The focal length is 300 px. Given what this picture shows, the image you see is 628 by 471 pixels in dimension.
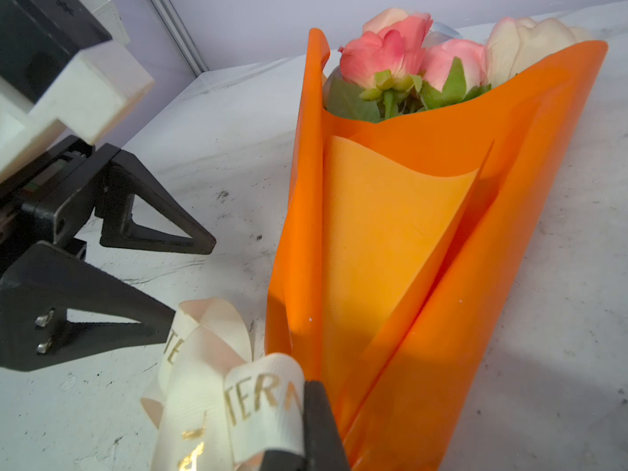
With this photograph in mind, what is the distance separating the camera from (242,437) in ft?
0.26

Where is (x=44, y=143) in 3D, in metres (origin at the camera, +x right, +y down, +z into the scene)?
(-0.110, -0.035, 0.116)

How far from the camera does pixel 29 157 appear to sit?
11.8 cm

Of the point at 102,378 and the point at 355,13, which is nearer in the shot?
the point at 102,378

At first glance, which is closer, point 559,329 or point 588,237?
point 559,329

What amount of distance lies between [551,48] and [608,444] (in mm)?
222

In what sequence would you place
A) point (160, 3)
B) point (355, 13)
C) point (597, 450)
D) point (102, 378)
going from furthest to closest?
1. point (160, 3)
2. point (355, 13)
3. point (102, 378)
4. point (597, 450)

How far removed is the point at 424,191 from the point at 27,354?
222 millimetres

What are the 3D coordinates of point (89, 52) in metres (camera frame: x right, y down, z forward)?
(-0.078, -0.059, 0.099)

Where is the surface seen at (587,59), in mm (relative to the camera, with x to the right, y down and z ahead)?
(162, -98, 183)

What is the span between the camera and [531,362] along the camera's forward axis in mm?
156

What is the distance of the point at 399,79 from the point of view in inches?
9.29

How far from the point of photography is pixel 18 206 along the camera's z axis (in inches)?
5.26

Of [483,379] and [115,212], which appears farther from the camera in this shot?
[115,212]

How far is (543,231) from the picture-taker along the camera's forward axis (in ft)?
0.63

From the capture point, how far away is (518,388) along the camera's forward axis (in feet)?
0.50

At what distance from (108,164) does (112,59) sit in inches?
3.49

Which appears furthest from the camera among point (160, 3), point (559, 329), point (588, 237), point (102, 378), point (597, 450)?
point (160, 3)

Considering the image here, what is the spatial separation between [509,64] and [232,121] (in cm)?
37.1

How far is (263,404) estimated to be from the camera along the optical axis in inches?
3.10

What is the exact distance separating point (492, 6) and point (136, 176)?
1.399 ft

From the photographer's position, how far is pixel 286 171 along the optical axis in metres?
0.33

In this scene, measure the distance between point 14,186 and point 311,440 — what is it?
6.61 inches
